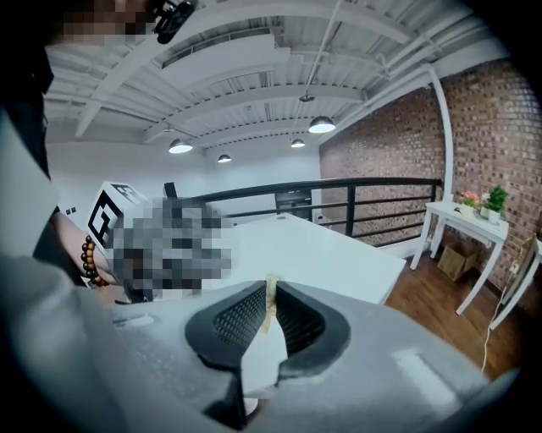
[request] Give me the range from the camera to the point at (201, 106).
(1) 14 ft
(2) 3 ft
(3) 7 ft
[reply] 3
[request] Tell me the distance from the viewpoint to the point at (307, 112).
(1) 7 ft
(2) 5 ft
(3) 10 ft
[reply] 3
[request] Which one is less deep in the scene, the tissue near (271, 298) or the point at (356, 249)?
(1) the point at (356, 249)
(2) the tissue near (271, 298)
[reply] 2
[request] which is deeper the point at (212, 106) or the point at (225, 183)
(1) the point at (225, 183)
(2) the point at (212, 106)
[reply] 1
[request] how far is the point at (307, 112) from the point at (356, 249) in real life
(1) 14 ft
(2) 25 ft
(3) 44 ft
(4) 8 ft
[reply] 1
[request] Tell me how far into the scene the point at (388, 191) sits, measured from the camera.
(1) 7 ft
(2) 14 ft
[reply] 1
[request] how far apart the tissue near (271, 298) and the point at (201, 106)
(1) 21 ft
(2) 12 ft
[reply] 2
[request] Between the point at (212, 106) and the point at (388, 191), how far is it?
(1) 7 ft
(2) 13 ft
[reply] 2
